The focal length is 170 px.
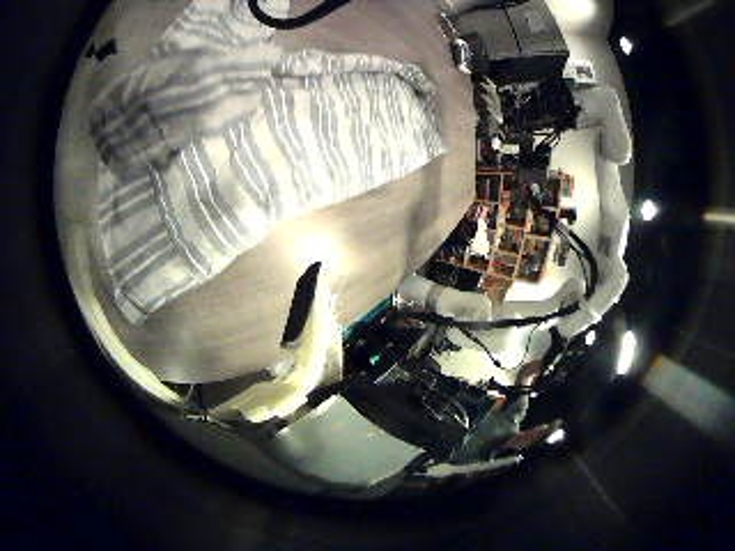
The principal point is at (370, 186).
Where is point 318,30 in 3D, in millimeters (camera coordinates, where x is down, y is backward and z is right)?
(-257, -218, -86)

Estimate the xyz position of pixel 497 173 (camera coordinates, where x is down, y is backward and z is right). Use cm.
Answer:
(-15.8, -188.7, 160.4)

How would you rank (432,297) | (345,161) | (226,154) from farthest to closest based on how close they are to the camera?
1. (432,297)
2. (345,161)
3. (226,154)

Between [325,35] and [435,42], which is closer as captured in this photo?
[325,35]

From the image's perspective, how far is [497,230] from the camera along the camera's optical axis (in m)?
1.941

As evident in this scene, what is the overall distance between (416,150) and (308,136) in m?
0.285

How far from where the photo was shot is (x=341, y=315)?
0.297m

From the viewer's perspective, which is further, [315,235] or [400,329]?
[400,329]

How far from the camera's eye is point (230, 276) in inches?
6.62

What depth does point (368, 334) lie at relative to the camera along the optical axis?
17.99 inches

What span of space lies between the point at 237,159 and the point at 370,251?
0.284m

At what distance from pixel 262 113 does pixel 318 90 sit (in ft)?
0.270

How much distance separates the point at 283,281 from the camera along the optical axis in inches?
8.67

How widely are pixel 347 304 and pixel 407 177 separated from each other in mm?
309

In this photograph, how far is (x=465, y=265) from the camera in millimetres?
2284

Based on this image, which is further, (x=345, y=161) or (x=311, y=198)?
(x=345, y=161)

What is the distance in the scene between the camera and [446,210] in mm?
599

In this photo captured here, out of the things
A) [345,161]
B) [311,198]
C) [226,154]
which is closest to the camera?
[226,154]

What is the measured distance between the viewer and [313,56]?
0.573 ft

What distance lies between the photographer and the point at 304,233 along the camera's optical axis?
0.242 metres

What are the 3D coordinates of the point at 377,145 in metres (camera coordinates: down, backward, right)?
(-0.075, -0.322, 0.014)

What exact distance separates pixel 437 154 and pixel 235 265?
53.2 cm

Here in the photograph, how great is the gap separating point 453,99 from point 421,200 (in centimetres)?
45.1
